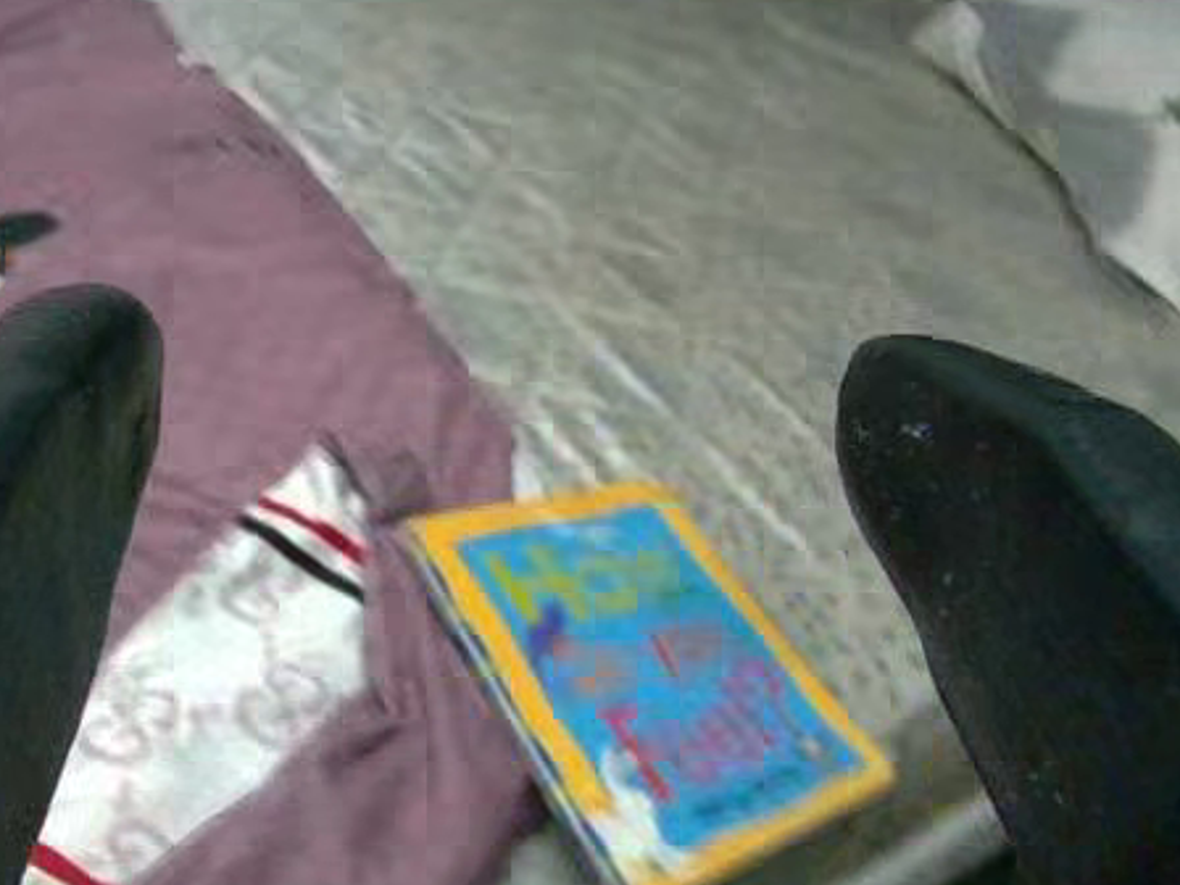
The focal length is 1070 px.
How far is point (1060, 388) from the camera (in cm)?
8.0
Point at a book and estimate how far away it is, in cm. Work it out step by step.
Pixel: (649, 680)
Edges: (555, 496), (762, 857)
Apparent size = √((762 − 555)² + (857 − 496)²) = 416 px
Physical size ≈ 18.2 cm
Distance = focal length × physical size / apparent size = 1070 × 18.2 / 416 = 46.8 cm
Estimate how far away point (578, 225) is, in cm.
84.4
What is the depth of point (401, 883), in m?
0.36
